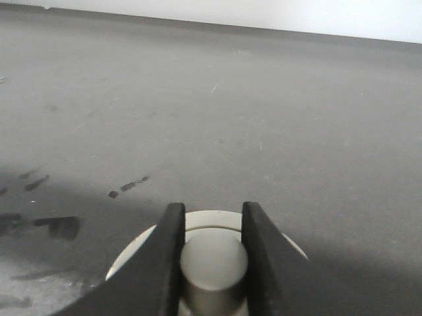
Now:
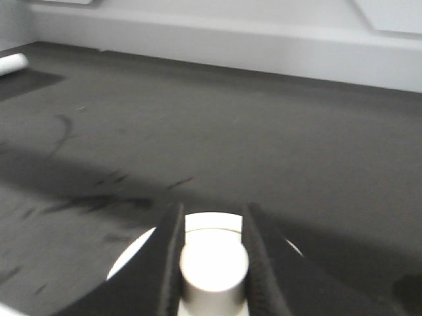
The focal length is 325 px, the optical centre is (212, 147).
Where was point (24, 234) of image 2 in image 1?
out of view
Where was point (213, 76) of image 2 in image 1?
[184, 33]
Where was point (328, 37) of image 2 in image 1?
out of view
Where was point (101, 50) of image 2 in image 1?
[45, 7]
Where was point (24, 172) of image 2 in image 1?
out of view
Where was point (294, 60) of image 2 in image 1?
[286, 10]
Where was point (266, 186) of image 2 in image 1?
[261, 184]
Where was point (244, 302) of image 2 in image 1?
moved
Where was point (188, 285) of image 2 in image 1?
moved
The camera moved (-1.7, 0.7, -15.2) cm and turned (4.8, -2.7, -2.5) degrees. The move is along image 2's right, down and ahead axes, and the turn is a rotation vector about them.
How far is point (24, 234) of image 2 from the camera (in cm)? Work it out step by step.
In image 1: out of view, so can't triangulate
Depth by eye ≈ 34.8 cm
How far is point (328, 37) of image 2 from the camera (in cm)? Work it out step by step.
In image 1: out of view, so can't triangulate
Depth by eye ≈ 75.4 cm
